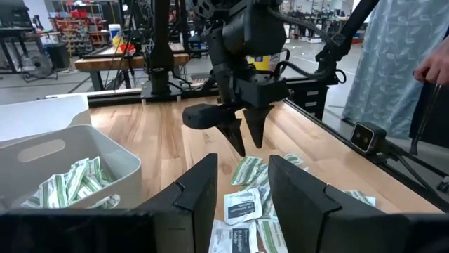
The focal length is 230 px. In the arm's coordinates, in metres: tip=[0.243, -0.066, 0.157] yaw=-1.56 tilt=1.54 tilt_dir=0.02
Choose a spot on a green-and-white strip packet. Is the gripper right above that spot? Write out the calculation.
Green-and-white strip packet: pixel (245, 171)
Spot straight below the gripper: below the picture
Gap right in the picture ≈ 0.016 m
Gap up in the picture ≈ 0.230 m
Picture right, in the arm's axes = (cos(yaw), sin(yaw)) = (cos(-1.56), sin(-1.56)) = (0.011, -1.000)
Picture up, in the arm's axes = (-sin(yaw), cos(yaw)) = (1.000, 0.011)
Move = gap right · picture right + gap up · picture up = 0.016 · (0.011, -1.000) + 0.230 · (1.000, 0.011) = (0.230, -0.013) m
Target = tip + move = (0.243, -0.066) + (0.230, -0.013) = (0.473, -0.079) m
Distance to move = √(0.230² + (-0.013)²) = 0.230 m
Lined up (within 0.02 m)? 0.230 ≥ 0.02, so no
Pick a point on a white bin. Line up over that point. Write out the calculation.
White bin: pixel (41, 157)
Spot straight below the gripper: below the picture
Gap right in the picture ≈ -0.296 m
Gap up in the picture ≈ 0.206 m
Picture right, in the arm's axes = (cos(yaw), sin(yaw)) = (cos(-1.56), sin(-1.56)) = (0.011, -1.000)
Picture up, in the arm's axes = (-sin(yaw), cos(yaw)) = (1.000, 0.011)
Move = gap right · picture right + gap up · picture up = -0.296 · (0.011, -1.000) + 0.206 · (1.000, 0.011) = (0.203, 0.298) m
Target = tip + move = (0.243, -0.066) + (0.203, 0.298) = (0.446, 0.232) m
Distance to move = √(0.203² + 0.298²) = 0.361 m
Lined up before moving (within 0.02 m)? 0.361 ≥ 0.02, so no
